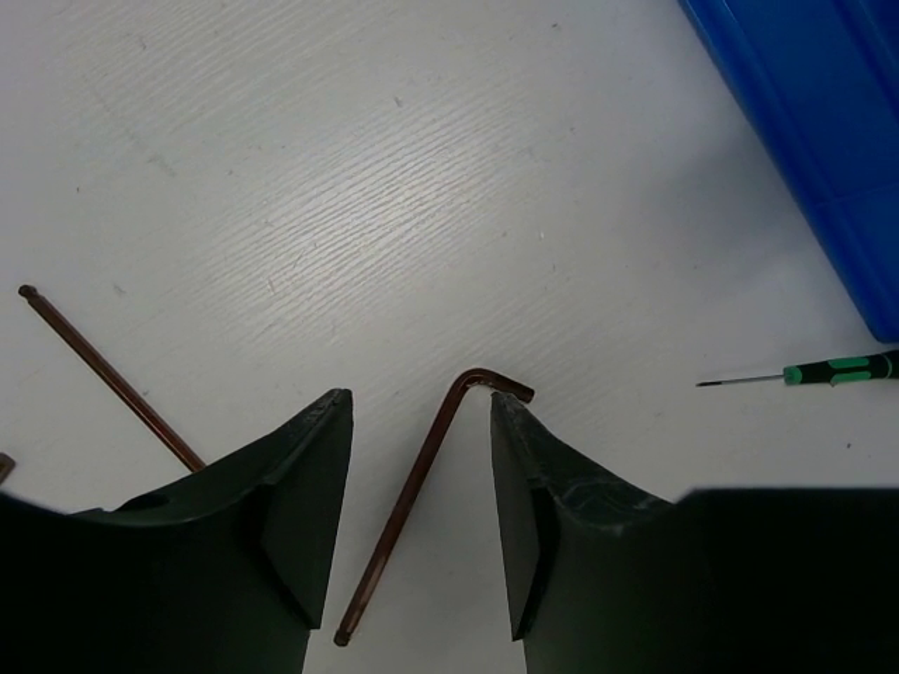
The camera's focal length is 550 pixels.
Starting at the stubby green-handled screwdriver at (x=881, y=365) in the picture, which direction, left or right, leads horizontally to the thin hex key at (x=475, y=378)? Answer: Left
In a Ken Burns effect going from the thin hex key at (x=475, y=378) to the stubby green-handled screwdriver at (x=881, y=365), does the view drift left or right? Answer: Right
